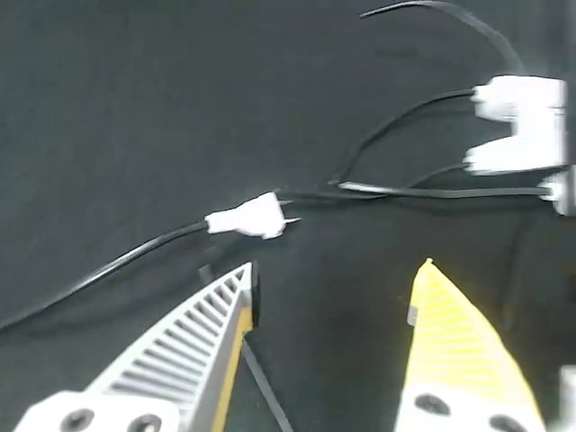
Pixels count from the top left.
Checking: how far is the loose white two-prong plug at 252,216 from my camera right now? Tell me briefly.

That's 22.7 centimeters.

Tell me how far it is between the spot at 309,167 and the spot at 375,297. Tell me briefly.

Looks like 9.1 centimeters.

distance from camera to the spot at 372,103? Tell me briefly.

29.3 centimeters, roughly.

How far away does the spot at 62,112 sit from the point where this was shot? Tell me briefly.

26.4 centimeters from the camera.

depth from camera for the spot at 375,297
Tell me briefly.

22.9 centimeters, roughly.

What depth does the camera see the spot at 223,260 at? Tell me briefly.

It's roughly 23.0 centimeters from the lens.

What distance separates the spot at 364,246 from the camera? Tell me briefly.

24.2 centimeters or so.

